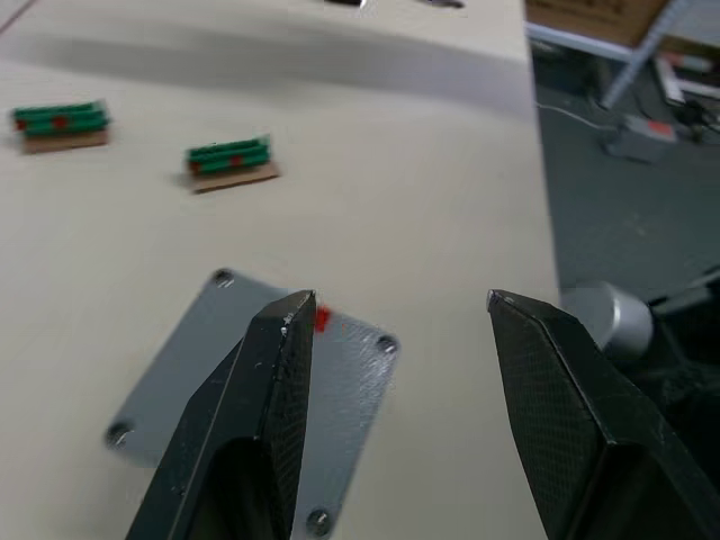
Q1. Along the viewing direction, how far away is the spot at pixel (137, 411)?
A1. 13.6 cm

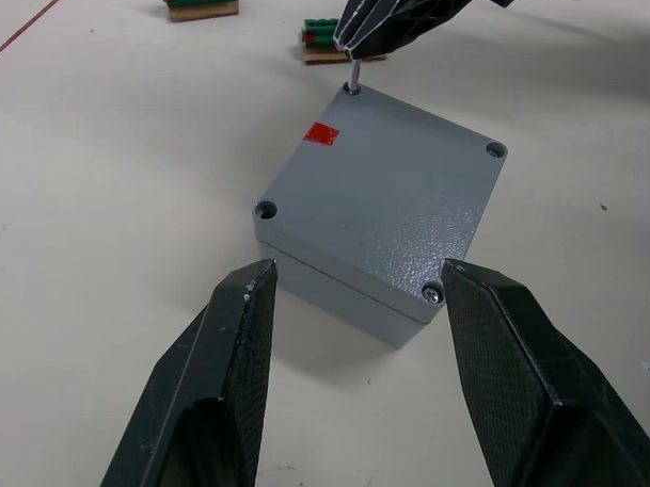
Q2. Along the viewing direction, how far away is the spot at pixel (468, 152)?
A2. 16.2 cm

